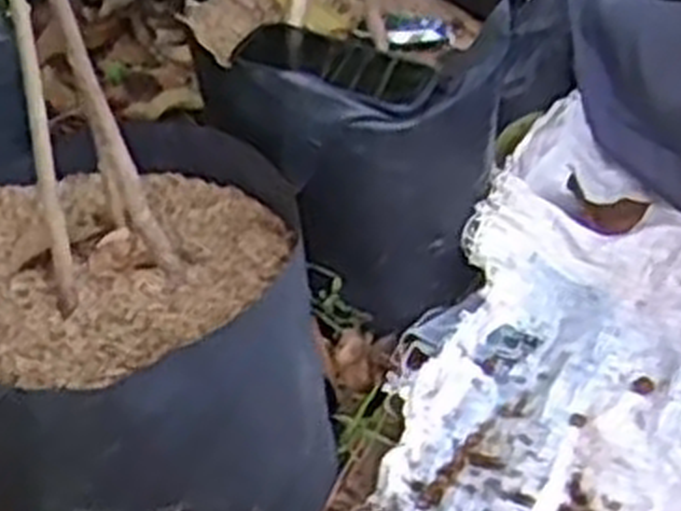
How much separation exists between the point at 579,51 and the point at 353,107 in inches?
16.35

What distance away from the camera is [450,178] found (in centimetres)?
95.2

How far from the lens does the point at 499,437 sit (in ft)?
2.86

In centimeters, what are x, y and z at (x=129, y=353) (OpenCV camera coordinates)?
(-12.9, 6.0, 69.4)

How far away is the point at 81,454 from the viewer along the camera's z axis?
669 millimetres

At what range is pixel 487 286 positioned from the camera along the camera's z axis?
92.9 centimetres

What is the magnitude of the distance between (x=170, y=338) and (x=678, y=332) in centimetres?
46.7

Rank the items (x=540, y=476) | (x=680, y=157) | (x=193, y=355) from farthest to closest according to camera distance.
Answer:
(x=680, y=157)
(x=540, y=476)
(x=193, y=355)

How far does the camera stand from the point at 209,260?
74.7 centimetres

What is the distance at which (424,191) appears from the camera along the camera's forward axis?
3.042 ft

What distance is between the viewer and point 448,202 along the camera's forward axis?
37.77 inches

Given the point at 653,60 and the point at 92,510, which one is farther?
the point at 653,60

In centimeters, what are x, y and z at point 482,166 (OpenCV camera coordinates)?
(12.4, -7.8, 99.1)

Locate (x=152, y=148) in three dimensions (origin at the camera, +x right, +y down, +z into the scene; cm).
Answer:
(-13.4, -7.6, 80.7)

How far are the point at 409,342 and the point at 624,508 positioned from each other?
0.23m

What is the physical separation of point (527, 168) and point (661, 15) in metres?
0.20

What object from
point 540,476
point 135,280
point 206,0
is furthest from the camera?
point 206,0

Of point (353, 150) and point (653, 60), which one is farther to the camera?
point (653, 60)

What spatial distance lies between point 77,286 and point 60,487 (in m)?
0.12

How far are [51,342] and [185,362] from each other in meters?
0.12

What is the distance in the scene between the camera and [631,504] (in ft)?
2.66

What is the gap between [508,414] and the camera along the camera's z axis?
0.89 meters

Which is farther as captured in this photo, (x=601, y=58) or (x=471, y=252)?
(x=601, y=58)
